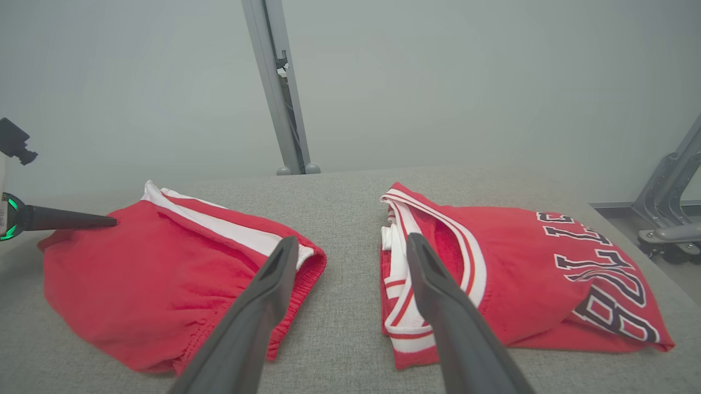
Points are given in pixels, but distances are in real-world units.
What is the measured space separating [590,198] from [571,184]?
0.09m

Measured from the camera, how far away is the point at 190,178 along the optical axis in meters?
0.72

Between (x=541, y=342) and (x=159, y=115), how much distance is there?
2.579ft

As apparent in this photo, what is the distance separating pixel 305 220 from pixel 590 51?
25.98 inches

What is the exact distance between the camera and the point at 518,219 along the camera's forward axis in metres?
0.25

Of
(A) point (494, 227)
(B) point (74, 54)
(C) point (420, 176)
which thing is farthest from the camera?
(B) point (74, 54)

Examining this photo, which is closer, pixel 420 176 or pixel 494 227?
pixel 494 227

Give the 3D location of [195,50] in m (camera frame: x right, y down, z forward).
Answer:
(-0.317, -0.302, 0.548)

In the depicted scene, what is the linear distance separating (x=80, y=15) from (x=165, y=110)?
229mm

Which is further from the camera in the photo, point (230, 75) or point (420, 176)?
point (230, 75)

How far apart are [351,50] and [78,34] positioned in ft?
1.86

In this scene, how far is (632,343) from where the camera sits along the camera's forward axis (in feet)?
0.56

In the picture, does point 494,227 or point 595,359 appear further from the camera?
point 494,227

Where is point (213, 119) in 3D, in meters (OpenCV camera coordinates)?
(-0.318, -0.182, 0.632)

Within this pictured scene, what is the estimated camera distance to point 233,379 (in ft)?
0.18

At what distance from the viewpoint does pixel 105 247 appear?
0.855 feet

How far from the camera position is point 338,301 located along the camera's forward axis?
218mm

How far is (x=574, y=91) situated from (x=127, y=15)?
3.068 ft

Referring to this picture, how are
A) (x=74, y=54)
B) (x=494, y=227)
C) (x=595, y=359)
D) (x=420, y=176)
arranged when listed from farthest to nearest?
(x=74, y=54) > (x=420, y=176) > (x=494, y=227) > (x=595, y=359)

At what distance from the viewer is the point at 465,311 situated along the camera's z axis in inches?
2.83

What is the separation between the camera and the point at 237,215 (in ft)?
0.94

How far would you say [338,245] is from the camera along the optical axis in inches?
10.72

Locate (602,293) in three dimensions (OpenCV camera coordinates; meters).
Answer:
(0.170, 0.065, 0.177)
